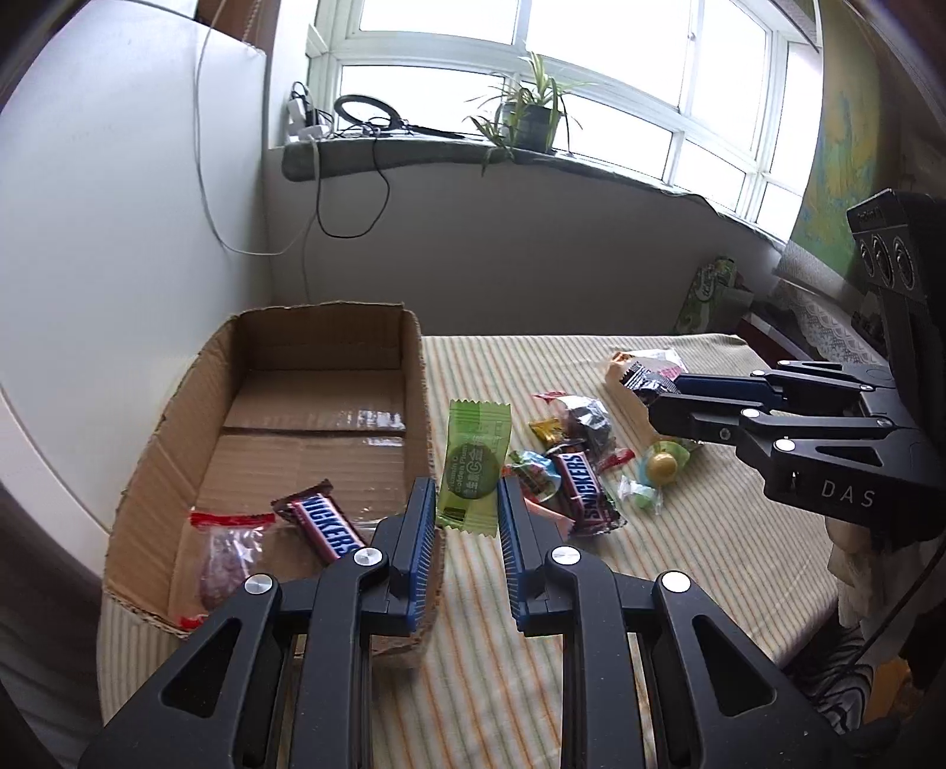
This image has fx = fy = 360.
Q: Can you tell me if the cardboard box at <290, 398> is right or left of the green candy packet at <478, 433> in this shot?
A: Left
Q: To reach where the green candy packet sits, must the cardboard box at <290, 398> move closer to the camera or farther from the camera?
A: Closer
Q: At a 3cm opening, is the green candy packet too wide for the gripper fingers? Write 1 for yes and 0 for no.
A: 0
